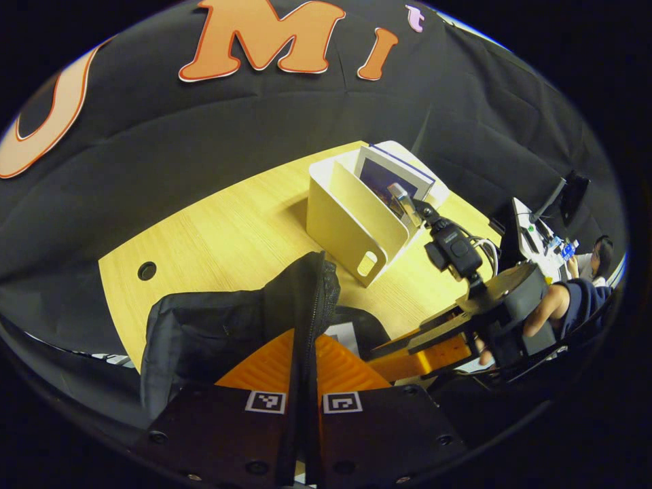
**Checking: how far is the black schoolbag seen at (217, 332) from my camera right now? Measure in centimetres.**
Approximately 30.8 cm.

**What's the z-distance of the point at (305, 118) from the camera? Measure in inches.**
I'd say 21.4 in.

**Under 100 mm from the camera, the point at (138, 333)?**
no

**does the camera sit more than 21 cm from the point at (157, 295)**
yes

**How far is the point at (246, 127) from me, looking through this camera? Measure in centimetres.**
43.9 cm.

